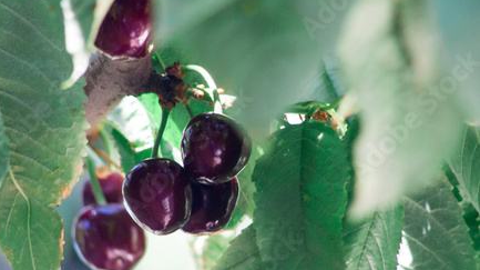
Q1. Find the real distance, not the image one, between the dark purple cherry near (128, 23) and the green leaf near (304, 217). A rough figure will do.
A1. 83 millimeters

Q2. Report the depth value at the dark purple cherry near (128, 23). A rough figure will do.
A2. 278 millimeters

